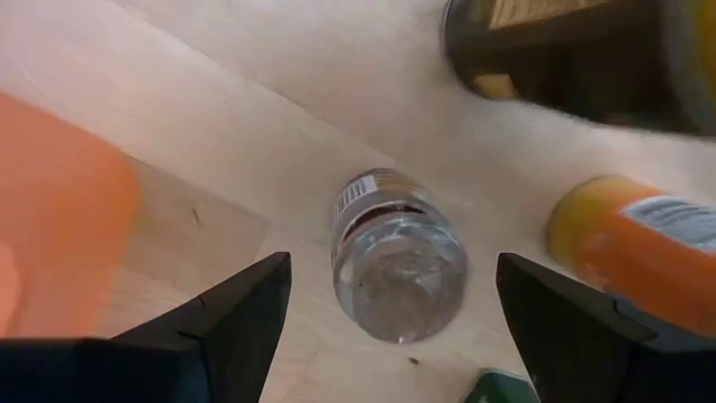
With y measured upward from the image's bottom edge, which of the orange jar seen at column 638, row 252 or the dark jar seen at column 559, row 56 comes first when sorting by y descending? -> the dark jar
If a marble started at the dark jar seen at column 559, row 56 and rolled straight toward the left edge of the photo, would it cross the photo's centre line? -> yes
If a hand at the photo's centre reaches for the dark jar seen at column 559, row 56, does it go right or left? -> right
